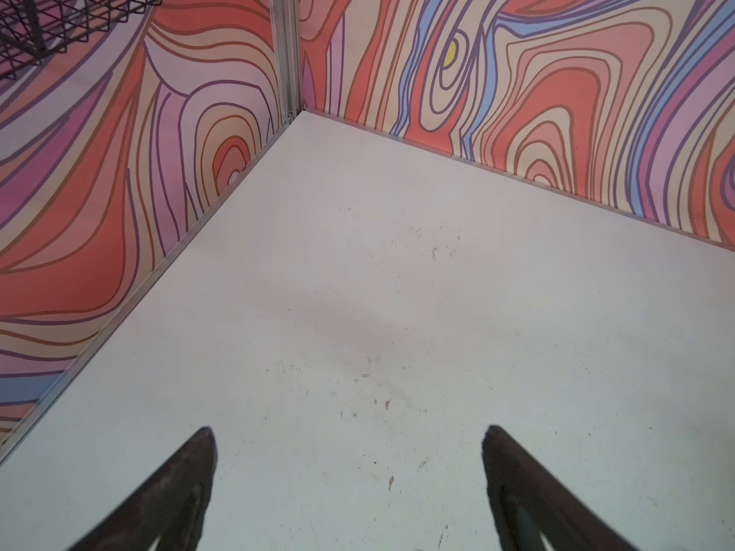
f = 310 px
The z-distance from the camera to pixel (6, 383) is 28.5 centimeters.
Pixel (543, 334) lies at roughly 39.1 centimeters from the camera.
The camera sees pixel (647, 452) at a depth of 33.5 centimeters.
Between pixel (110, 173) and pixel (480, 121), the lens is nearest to pixel (110, 173).
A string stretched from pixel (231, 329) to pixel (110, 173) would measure 20.7 centimeters.
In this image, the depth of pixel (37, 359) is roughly 30.6 centimeters.
